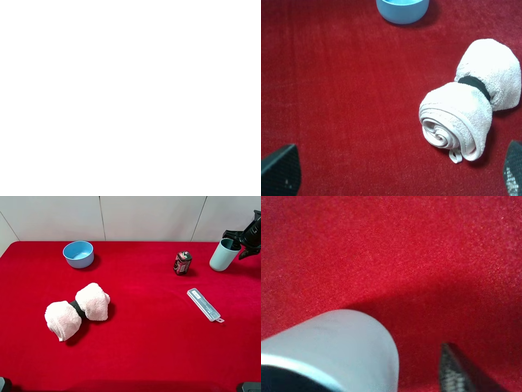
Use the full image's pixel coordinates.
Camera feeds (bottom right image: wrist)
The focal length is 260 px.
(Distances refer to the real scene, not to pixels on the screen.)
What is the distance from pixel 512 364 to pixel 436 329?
5.3 cm

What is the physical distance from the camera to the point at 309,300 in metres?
0.180

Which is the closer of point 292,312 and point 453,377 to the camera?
point 453,377

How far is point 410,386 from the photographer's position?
17.8 cm

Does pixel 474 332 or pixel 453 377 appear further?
pixel 474 332

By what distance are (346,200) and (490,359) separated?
0.139m

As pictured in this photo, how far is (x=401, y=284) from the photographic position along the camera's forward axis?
171mm

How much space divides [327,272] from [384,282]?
1.56 inches

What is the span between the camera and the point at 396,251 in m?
0.169

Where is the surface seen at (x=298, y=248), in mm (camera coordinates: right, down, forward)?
(-63, -31, 177)

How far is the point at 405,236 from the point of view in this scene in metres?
0.167

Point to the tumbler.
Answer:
[339, 351]

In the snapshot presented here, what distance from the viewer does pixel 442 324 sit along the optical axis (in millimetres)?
170

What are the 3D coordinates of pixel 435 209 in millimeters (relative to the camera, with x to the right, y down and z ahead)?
(28, -53, 163)

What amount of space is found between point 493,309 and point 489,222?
0.179 ft

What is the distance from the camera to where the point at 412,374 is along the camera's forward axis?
0.580 ft

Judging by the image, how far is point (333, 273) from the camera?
0.577 feet
